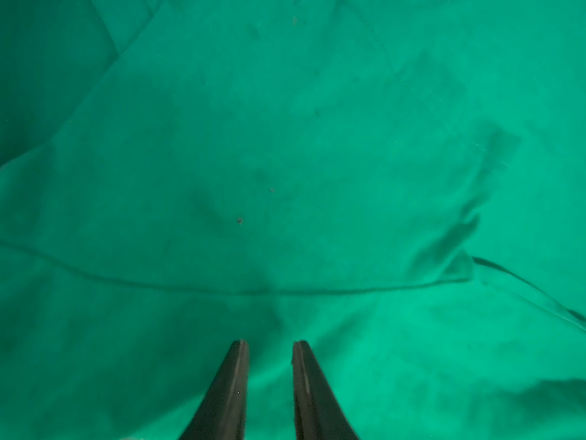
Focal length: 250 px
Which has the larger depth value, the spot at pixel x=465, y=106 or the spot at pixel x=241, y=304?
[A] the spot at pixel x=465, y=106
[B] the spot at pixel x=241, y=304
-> A
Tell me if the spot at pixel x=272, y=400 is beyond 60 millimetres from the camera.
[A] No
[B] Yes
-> B
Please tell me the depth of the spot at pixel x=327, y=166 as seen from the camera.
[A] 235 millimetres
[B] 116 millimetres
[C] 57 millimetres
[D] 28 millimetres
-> B
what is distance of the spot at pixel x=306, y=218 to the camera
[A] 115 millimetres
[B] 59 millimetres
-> A
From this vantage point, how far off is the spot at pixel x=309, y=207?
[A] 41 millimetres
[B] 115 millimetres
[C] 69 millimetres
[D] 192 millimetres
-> B
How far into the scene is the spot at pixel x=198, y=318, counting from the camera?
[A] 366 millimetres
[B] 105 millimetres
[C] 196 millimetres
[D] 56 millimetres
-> B
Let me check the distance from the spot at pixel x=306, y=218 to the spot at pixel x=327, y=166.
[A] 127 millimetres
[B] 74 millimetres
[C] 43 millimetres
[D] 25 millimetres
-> D
